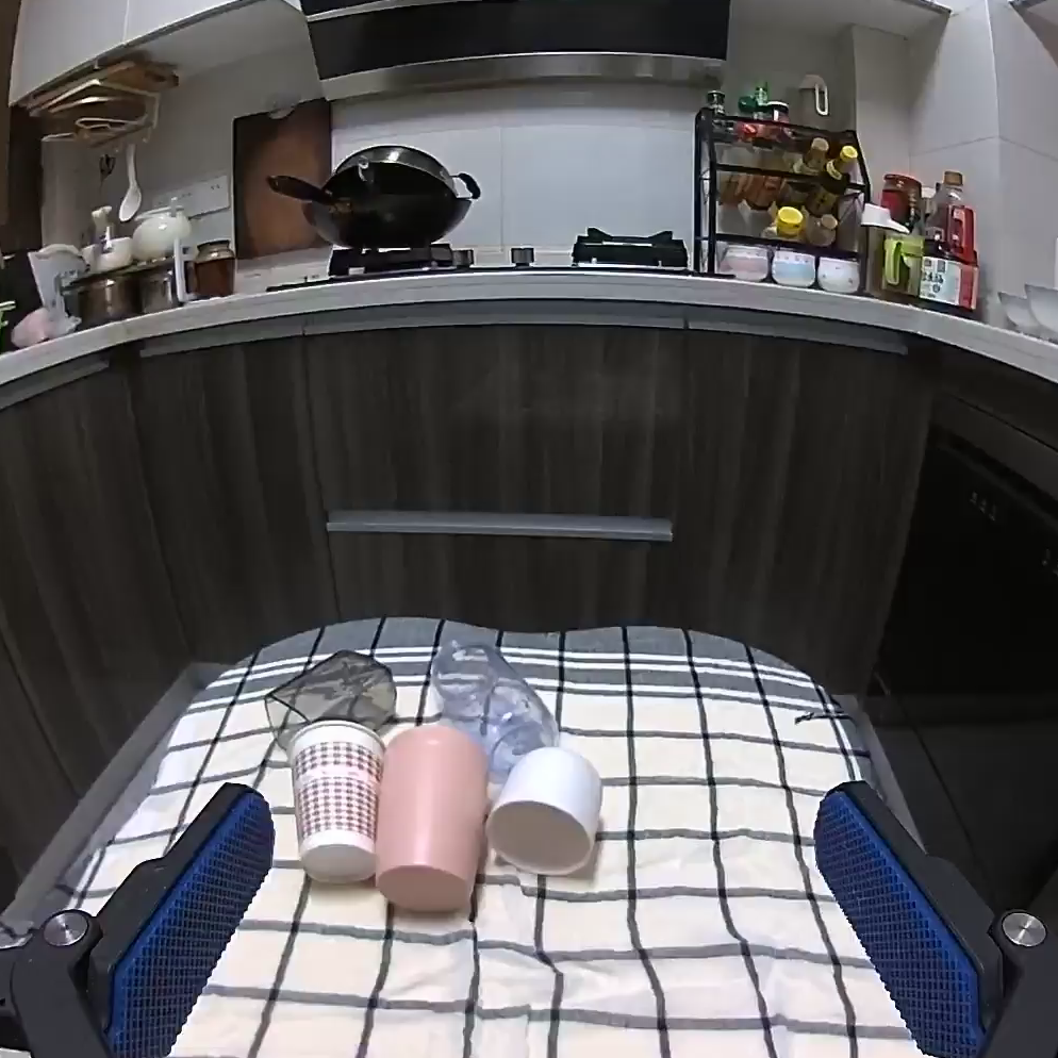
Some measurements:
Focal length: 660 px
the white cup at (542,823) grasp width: 6.3 centimetres
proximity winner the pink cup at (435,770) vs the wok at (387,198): the pink cup
